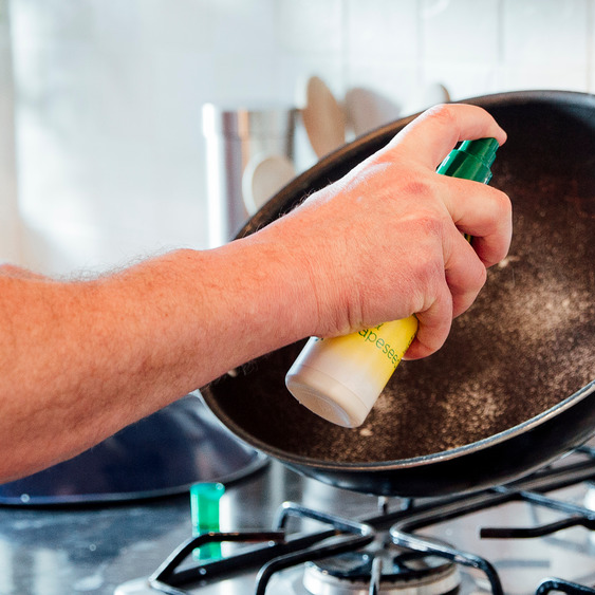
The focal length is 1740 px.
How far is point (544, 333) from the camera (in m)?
1.304
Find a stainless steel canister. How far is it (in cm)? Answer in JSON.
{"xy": [237, 155], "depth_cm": 173.2}
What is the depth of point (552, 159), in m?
1.288
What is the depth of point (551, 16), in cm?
154.7
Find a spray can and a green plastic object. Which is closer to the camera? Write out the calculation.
Spray can: pixel (373, 348), depth: about 103.4 cm
Green plastic object: pixel (206, 516), depth: about 128.2 cm
Compare the depths: 103.4 < 128.2
Closer to the camera: spray can
